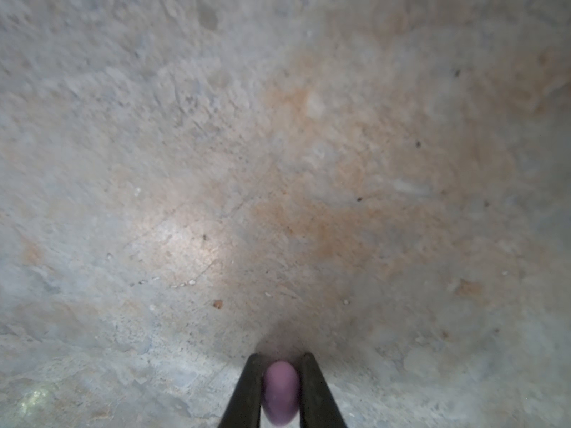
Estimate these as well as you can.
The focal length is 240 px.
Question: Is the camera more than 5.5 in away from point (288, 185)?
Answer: No

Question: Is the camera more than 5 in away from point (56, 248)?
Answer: No

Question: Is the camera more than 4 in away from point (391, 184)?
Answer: No

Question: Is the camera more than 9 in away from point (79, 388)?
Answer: No

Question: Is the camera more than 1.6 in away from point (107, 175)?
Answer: Yes

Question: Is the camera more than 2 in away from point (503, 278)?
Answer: Yes

